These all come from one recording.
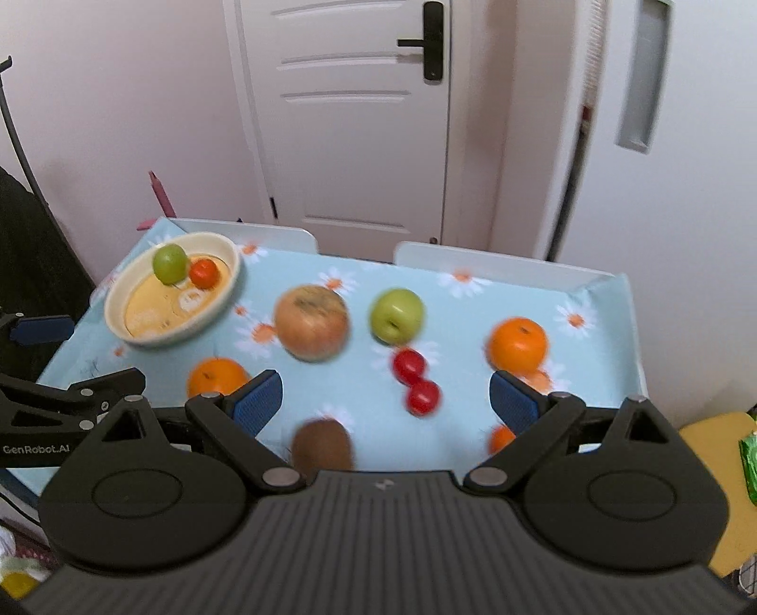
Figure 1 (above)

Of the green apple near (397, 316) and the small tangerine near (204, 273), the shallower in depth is the green apple.
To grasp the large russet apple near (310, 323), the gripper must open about 2.8 inches.
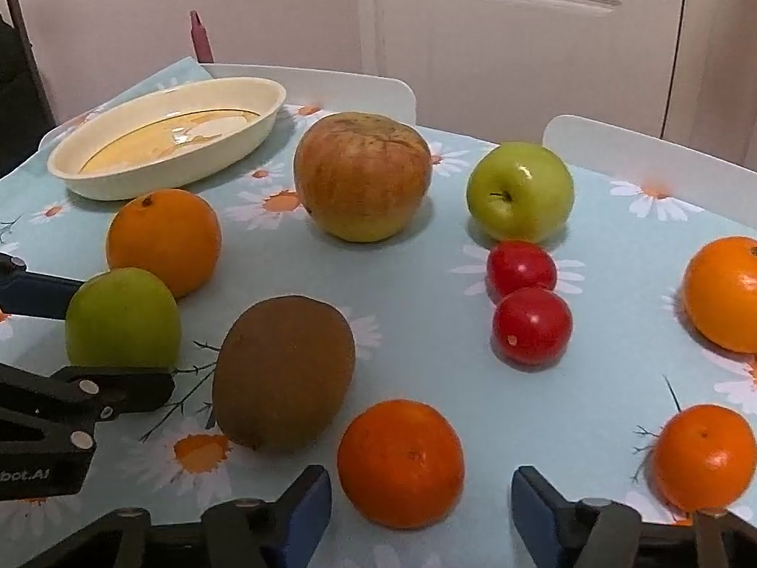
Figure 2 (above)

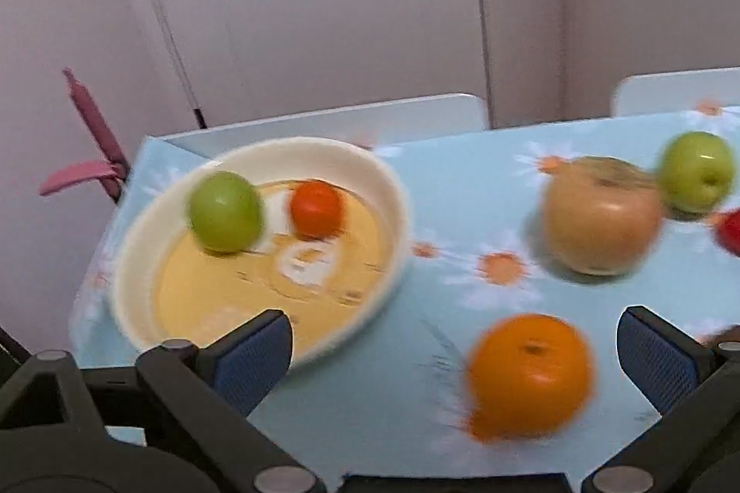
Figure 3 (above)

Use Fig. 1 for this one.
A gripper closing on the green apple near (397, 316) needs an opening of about 2.0 inches.
